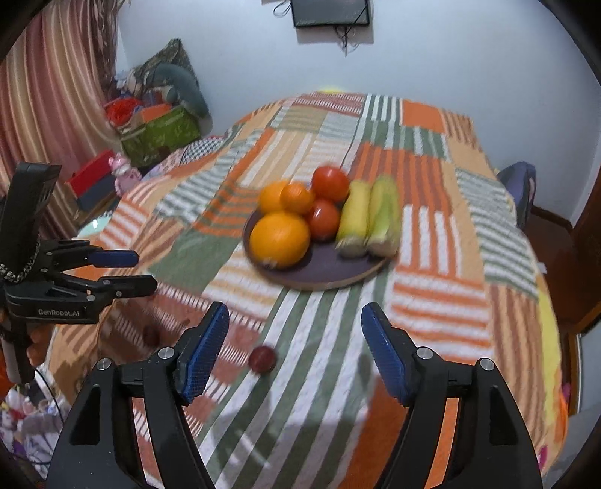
Operator: Would a 21 mm slot accommodate the red tomato at (328, 182) widthwise? (Y/N)
Robot: N
Operator: The brown plate — depth? Tell me briefly.
Robot: Close to 241 mm.
